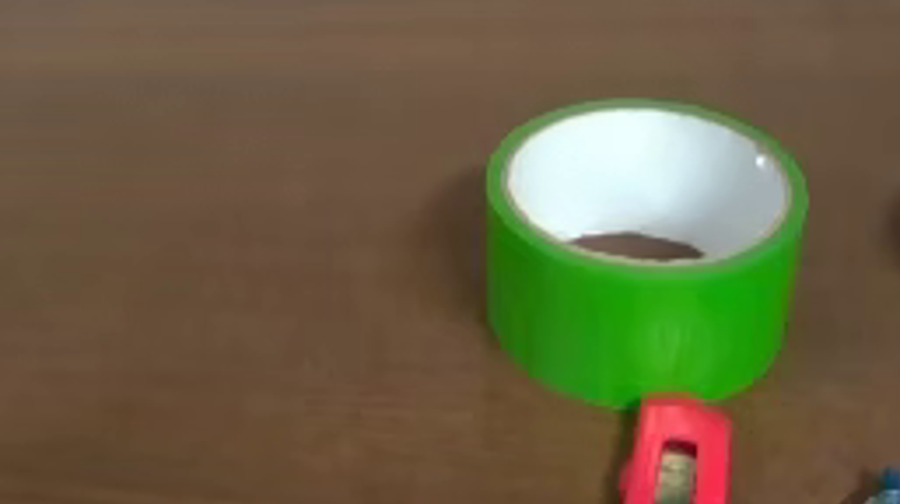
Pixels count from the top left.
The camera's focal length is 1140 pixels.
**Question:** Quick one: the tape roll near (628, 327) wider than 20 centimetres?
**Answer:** nope

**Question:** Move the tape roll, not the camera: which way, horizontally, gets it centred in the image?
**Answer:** left

